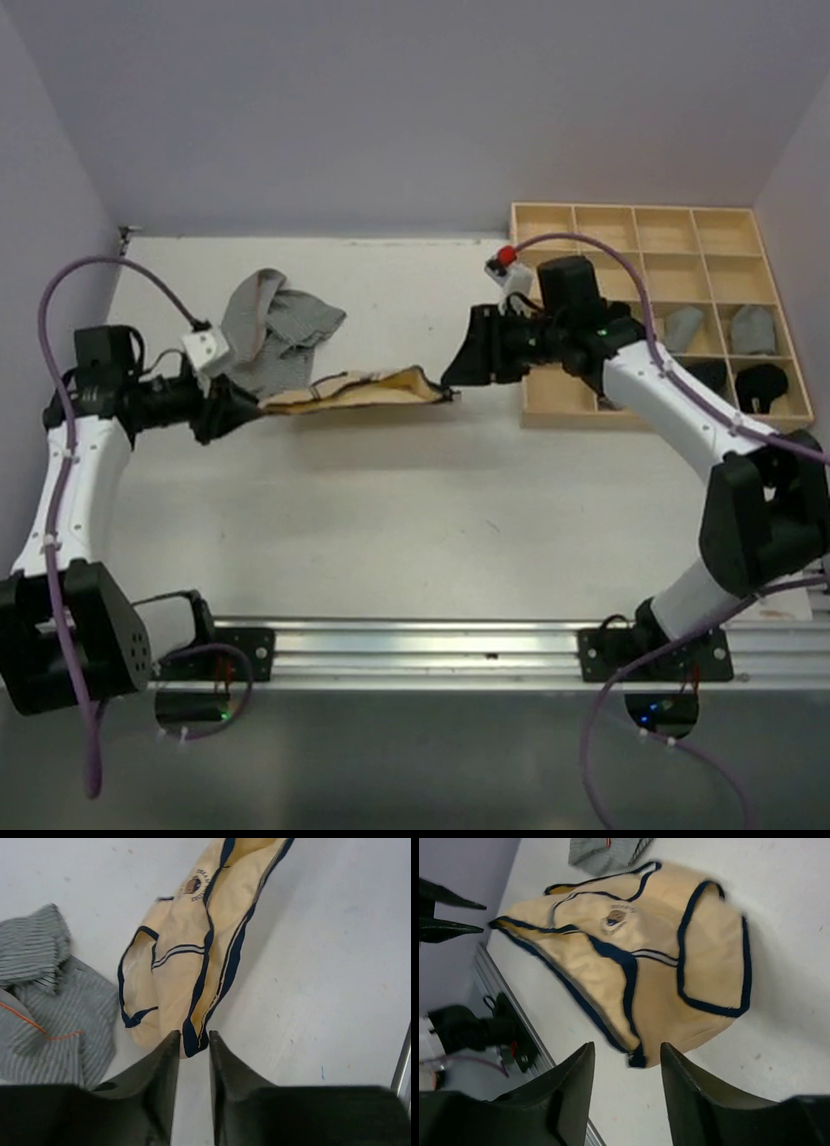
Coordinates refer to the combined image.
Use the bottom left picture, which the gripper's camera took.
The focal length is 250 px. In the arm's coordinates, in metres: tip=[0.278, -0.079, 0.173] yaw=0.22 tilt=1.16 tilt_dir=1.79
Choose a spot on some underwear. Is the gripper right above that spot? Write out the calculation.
Underwear: at (185, 959)
Going straight down, the gripper lands at: (199, 1056)
Gap right in the image ~ -0.008 m
Gap up in the image ~ 0.058 m
Image right, in the arm's axes = (cos(yaw), sin(yaw)) = (cos(0.22), sin(0.22)) = (0.976, 0.218)
Image up, in the arm's axes = (-sin(yaw), cos(yaw)) = (-0.218, 0.976)
Move = gap right * image right + gap up * image up = -0.008 * (0.976, 0.218) + 0.058 * (-0.218, 0.976) = (-0.020, 0.055) m
Target = tip + move = (0.278, -0.079) + (-0.020, 0.055) = (0.258, -0.024) m
Distance to move = sqrt((-0.020)**2 + 0.055**2) = 0.059 m
Lined up (within 0.02 m)? 0.059 >= 0.02, so no
